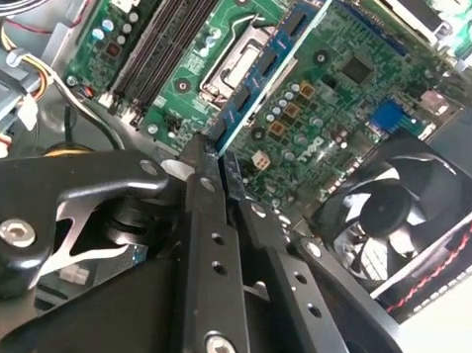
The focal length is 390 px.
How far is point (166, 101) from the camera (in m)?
0.310
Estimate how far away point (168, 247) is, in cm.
10.5
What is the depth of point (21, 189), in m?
0.085
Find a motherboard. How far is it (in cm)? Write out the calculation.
Pixel: (293, 95)
Edges: (76, 83), (444, 83)
Size in pixels = 444 - 76 = 368 px
Physical size ≈ 27.3 cm
Depth = focal length × physical size / size in pixels = 390 × 27.3 / 368 = 28.9 cm
